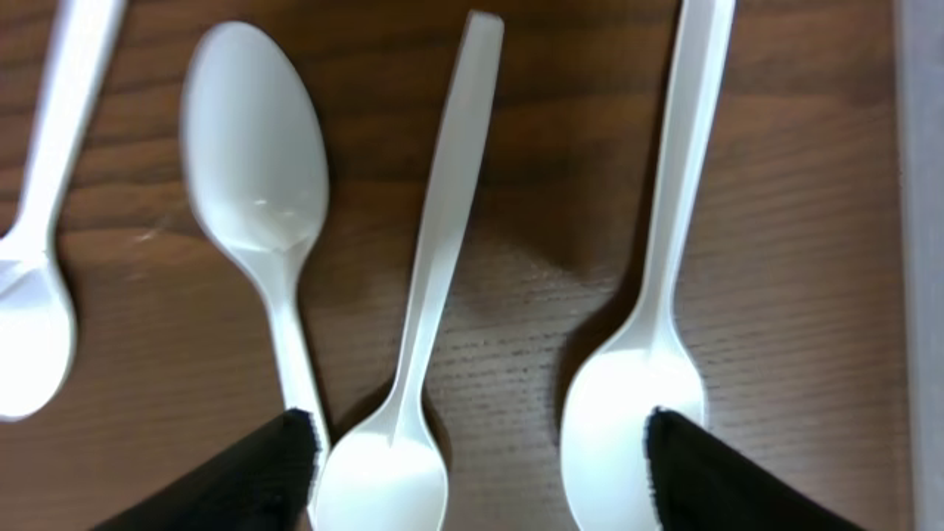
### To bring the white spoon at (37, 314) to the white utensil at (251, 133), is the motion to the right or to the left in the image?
Right

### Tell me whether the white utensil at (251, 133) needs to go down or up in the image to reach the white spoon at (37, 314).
Down

